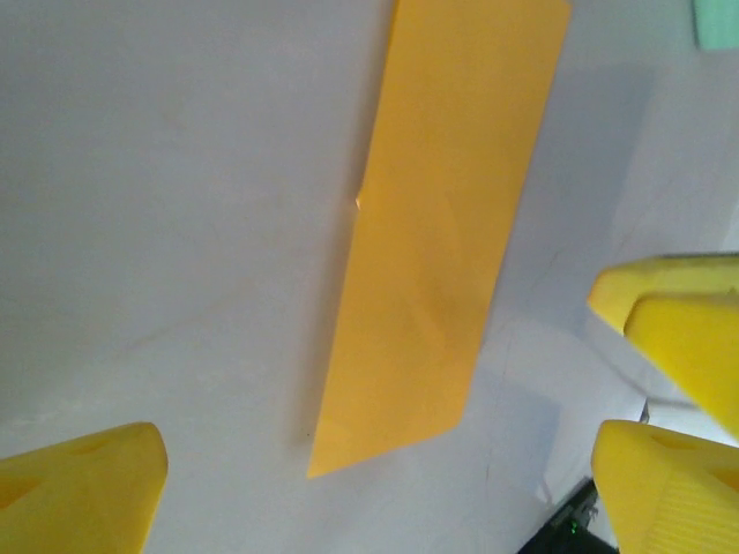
Input: Check whether the distance from the camera to the strip at column 438, row 231 is below 8 centimetres. Return a boolean.
Output: false
Input: Which is the far one, the surface at column 222, row 146 or the surface at column 560, row 472?
Output: the surface at column 560, row 472
Input: distance from camera to the surface at column 484, row 178?
Output: approx. 20 centimetres
Input: So how far away from us is the surface at column 418, row 524 in this picture?
Output: approx. 25 centimetres
Input: From this vantage point, how far off is the surface at column 632, row 381?
Output: approx. 52 centimetres
Input: what is distance of the surface at column 328, row 25 to the camera
Output: approx. 12 centimetres
Input: Estimate, in the real 3D scene, the distance from the surface at column 632, row 381 to the strip at column 438, row 231.
Output: approx. 46 centimetres
